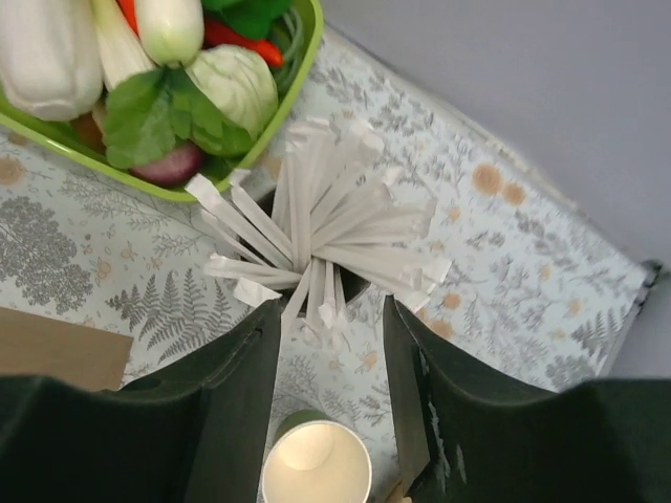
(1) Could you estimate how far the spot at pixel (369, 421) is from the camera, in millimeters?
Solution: 449mm
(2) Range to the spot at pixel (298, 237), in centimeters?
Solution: 33.3cm
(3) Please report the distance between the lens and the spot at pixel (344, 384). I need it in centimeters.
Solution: 45.0cm
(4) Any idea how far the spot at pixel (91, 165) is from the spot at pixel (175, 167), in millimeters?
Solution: 70mm
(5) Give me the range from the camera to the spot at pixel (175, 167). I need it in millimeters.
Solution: 389mm
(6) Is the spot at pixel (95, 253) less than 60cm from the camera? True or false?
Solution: true
